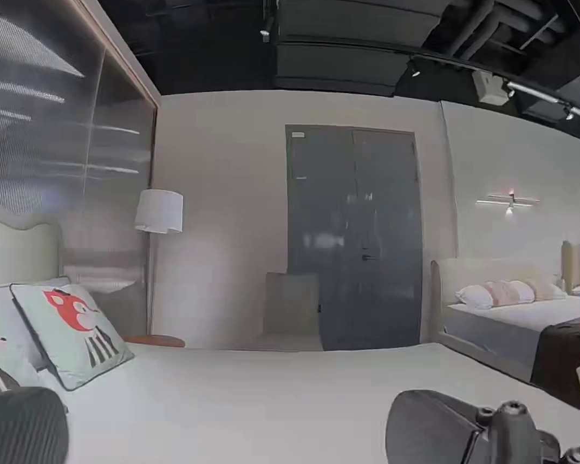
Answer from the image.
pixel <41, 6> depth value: 1.0 m
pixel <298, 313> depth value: 2.0 m
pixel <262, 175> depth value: 3.0 m
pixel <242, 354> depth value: 1.3 m
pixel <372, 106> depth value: 3.2 m
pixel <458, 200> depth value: 3.2 m
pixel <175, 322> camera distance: 2.8 m
